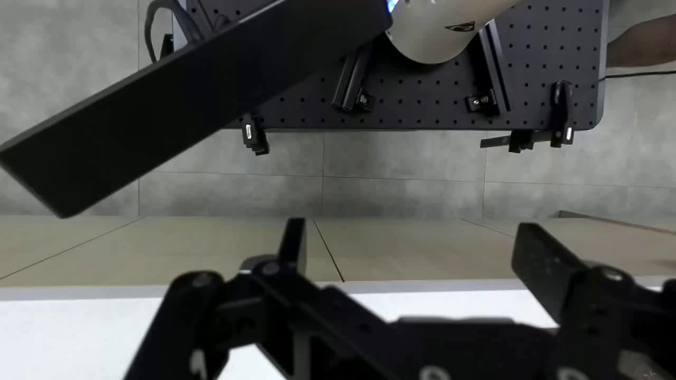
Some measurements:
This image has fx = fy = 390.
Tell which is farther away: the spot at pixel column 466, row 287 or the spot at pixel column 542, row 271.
the spot at pixel column 466, row 287
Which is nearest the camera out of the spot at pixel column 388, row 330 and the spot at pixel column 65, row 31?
the spot at pixel column 388, row 330
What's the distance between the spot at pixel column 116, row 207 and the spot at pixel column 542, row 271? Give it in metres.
1.434 metres
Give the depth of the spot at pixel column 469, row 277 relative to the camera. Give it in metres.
0.559 metres
